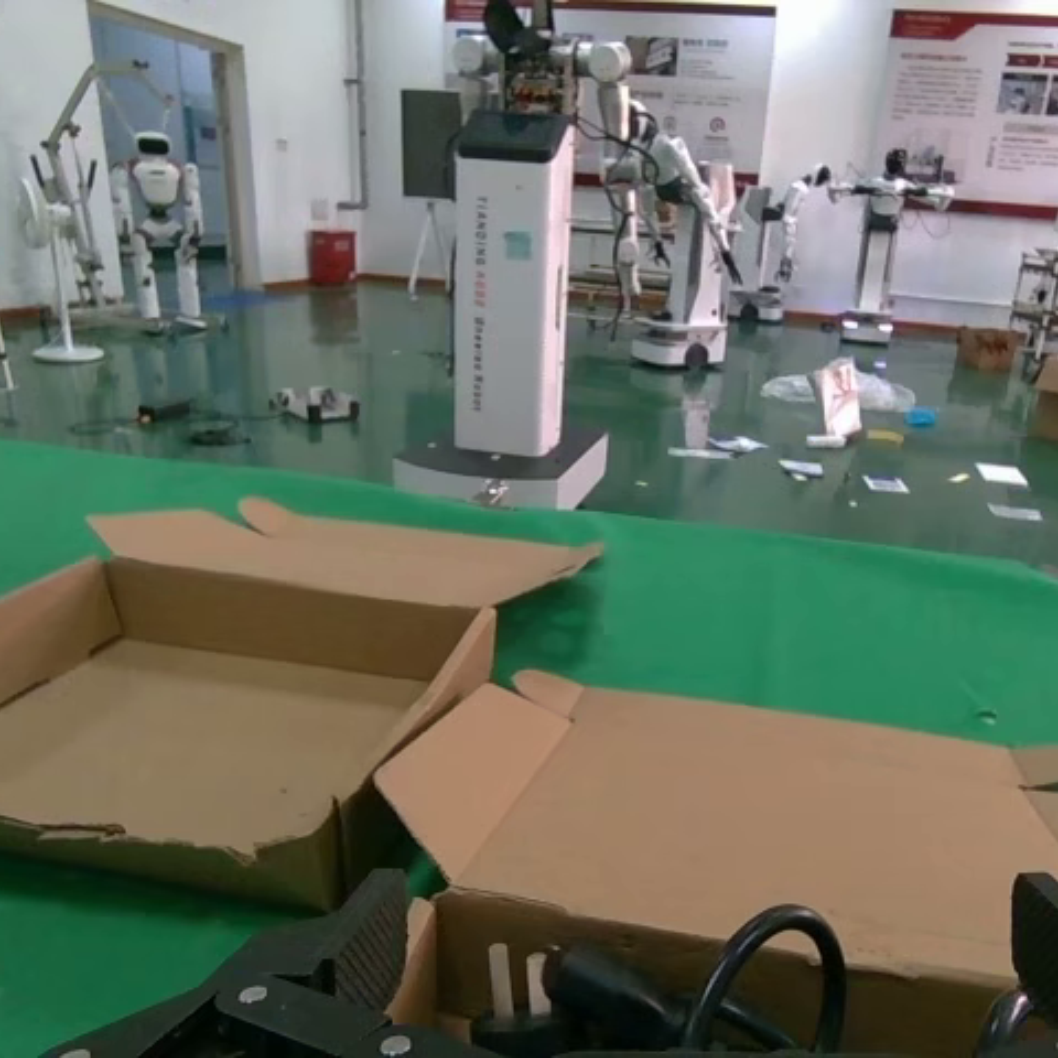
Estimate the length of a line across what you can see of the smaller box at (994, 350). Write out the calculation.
Physical size ~ 40.6 cm
Endpoints: (957, 350), (1017, 350)
Size in the image = 1017 - 957 = 60 px
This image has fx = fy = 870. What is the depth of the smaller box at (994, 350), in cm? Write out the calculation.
Depth = focal length * physical size / size in the image = 870 * 40.6 / 60 = 588.7 cm
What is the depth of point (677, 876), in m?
0.319
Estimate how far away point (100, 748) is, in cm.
42.6
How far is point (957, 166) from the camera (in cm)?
623.5
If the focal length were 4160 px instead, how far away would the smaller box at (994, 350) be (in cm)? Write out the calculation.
Depth = focal length * physical size / size in the image = 4160 * 40.6 / 60 = 2814.9 cm
